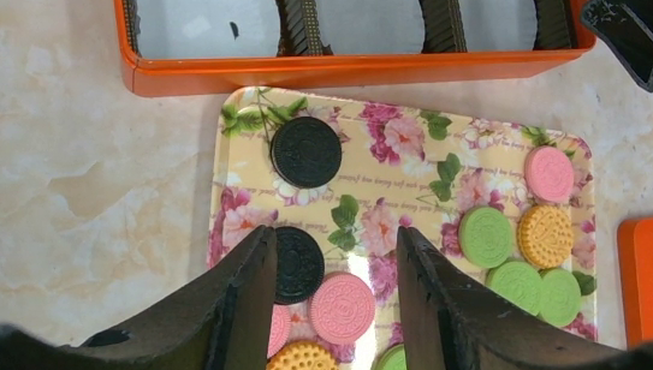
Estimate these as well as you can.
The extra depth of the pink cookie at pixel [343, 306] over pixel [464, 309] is 245mm.
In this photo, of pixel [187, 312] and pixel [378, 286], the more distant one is pixel [378, 286].
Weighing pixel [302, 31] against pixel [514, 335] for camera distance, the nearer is pixel [514, 335].
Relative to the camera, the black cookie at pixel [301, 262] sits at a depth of 318mm.
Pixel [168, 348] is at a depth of 63mm.
